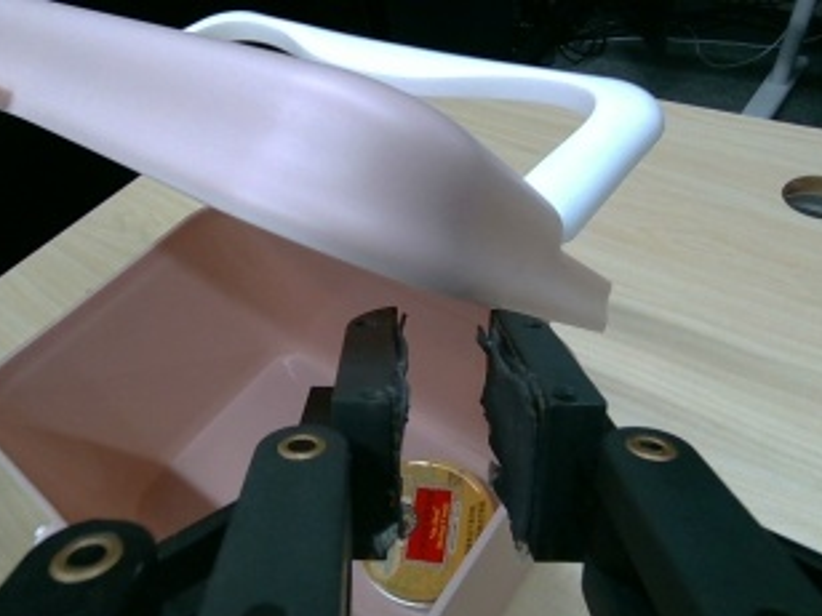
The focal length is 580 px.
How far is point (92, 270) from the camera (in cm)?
50.0
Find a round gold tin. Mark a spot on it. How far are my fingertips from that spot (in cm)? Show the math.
Where the fingertips would meet: at (439, 353), depth ~ 11.2 cm
Round gold tin: at (447, 500), depth ~ 28.4 cm
Forward = object depth - fingertip depth = 28.4 - 11.2 = 17.2 cm
Right of the fingertips ~ 1.7 cm
Down from the fingertips ~ 8.2 cm
Distance = sqrt(forward**2 + right**2 + down**2) = sqrt(17.2**2 + 1.7**2 + 8.2**2) = 19.1 cm
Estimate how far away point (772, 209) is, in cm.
40.9
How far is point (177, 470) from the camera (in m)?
0.347
